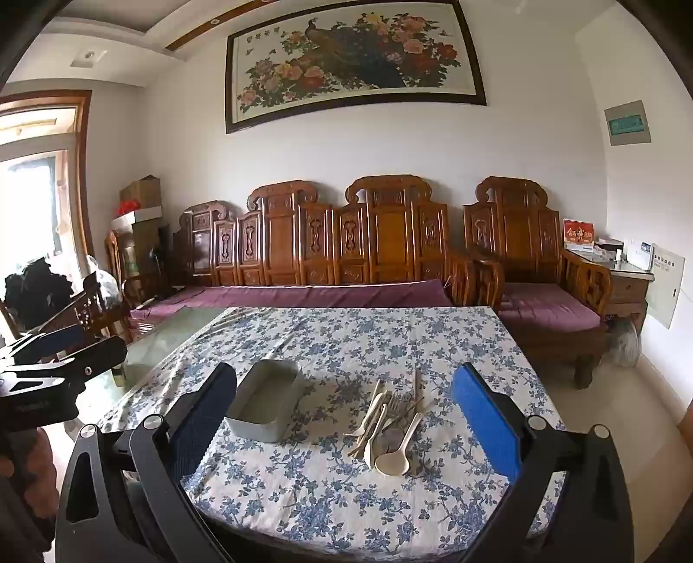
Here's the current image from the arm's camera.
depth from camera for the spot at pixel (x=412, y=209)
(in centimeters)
147.5

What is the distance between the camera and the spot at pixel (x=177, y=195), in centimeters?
181.2

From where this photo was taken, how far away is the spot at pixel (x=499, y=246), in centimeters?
138.6

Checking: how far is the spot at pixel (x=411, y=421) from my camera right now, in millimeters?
459

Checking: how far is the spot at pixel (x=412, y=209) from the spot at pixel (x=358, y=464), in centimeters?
139.1

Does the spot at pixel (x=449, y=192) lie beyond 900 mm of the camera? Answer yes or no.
yes

